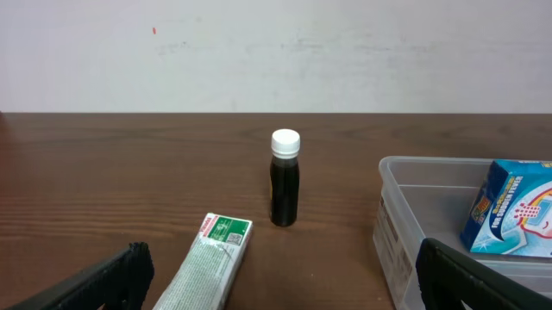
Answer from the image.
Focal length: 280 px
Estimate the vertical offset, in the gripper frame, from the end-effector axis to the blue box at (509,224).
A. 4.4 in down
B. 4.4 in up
A.
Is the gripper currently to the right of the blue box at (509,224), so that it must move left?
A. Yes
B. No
B.
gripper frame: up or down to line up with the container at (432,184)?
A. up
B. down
B.
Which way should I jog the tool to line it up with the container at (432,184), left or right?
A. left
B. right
B.
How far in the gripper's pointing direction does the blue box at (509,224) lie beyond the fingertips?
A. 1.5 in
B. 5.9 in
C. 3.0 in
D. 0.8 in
B.
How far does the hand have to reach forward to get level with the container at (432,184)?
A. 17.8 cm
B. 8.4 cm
A.
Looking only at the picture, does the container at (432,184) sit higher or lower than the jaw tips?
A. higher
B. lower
A.
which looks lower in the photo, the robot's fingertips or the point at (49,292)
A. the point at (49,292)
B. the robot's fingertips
A.
